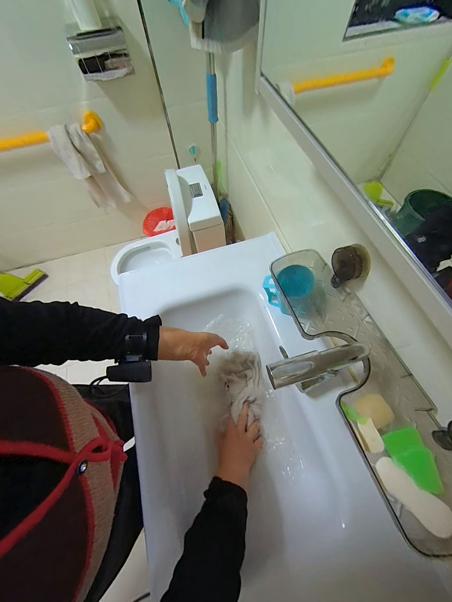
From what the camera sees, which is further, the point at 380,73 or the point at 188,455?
the point at 380,73

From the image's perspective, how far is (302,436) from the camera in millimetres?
505

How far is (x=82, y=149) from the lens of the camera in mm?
1067

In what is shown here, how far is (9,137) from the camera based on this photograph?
1.028 metres

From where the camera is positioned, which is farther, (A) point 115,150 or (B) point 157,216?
(B) point 157,216

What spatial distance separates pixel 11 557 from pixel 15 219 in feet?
6.311

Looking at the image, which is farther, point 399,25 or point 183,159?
point 399,25

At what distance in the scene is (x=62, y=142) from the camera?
103.1cm

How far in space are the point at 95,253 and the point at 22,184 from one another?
654mm

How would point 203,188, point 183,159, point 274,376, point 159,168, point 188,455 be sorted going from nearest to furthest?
point 274,376, point 188,455, point 203,188, point 183,159, point 159,168

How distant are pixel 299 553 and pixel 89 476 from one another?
386mm

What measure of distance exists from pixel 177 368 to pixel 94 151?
1207mm

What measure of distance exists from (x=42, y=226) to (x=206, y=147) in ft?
4.285

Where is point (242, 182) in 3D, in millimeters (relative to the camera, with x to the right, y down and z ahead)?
(84, -593, 1079)

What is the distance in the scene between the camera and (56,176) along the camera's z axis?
1.203 meters

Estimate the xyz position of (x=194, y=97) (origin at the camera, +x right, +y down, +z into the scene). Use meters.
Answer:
(-0.139, -0.901, 0.949)

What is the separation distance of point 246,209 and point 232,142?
1.035 ft

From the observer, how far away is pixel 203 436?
0.505 m

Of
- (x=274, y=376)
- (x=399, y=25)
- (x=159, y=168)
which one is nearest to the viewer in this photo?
(x=274, y=376)

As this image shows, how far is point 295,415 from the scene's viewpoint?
0.534 meters

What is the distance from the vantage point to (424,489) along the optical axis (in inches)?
10.35

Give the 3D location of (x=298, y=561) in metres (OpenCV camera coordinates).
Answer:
(0.122, 0.437, 0.360)

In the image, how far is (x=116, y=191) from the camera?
1300 mm
